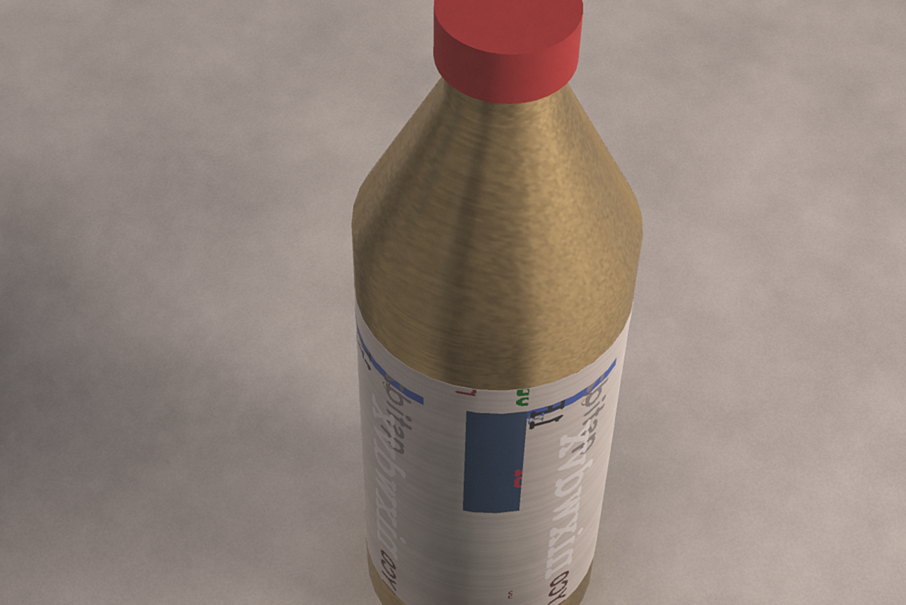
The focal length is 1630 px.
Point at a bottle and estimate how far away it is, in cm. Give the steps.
Location: (492, 319)
Opposite edges: (354, 302), (633, 302)
Size in pixels = 633 − 354 = 279 px
Real size ≈ 6.4 cm
Distance = focal length × real size / size in pixels = 1630 × 6.4 / 279 = 37.4 cm
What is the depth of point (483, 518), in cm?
40.9
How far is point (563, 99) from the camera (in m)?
0.340
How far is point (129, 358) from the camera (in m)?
0.530
